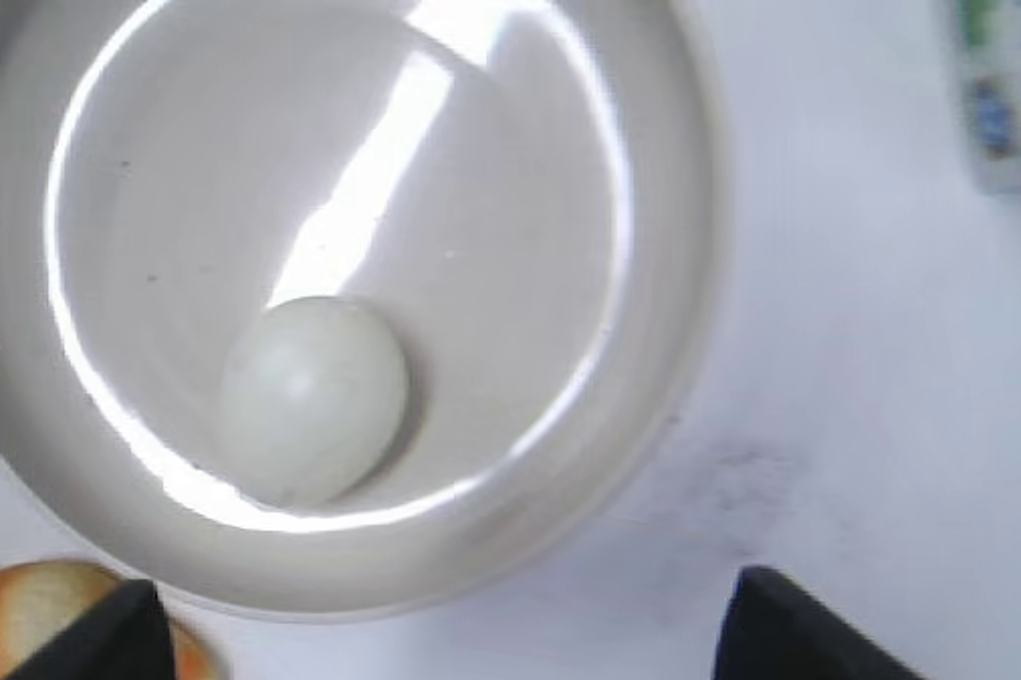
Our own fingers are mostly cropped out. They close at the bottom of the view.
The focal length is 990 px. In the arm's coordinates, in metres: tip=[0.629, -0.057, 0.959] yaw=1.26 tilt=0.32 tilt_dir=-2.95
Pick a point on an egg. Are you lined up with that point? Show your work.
Egg: at (317, 400)
Spot straight below the gripper: (525, 459)
Error right in the image ≈ -0.053 m
Error up in the image ≈ 0.017 m
Image right, in the arm's axes = (cos(yaw), sin(yaw)) = (cos(1.26), sin(1.26)) = (0.306, 0.952)
Image up, in the arm's axes = (-sin(yaw), cos(yaw)) = (-0.952, 0.306)
Move = error right × image right + error up × image up = -0.053 × (0.306, 0.952) + 0.017 × (-0.952, 0.306) = (-0.032, -0.045) m
New position = tip + move = (0.629, -0.057) + (-0.032, -0.045) = (0.597, -0.102) m
Distance to move = √((-0.032)² + (-0.045)²) = 0.055 m
Lined up (within 0.02 m)? 0.055 ≥ 0.02, so no
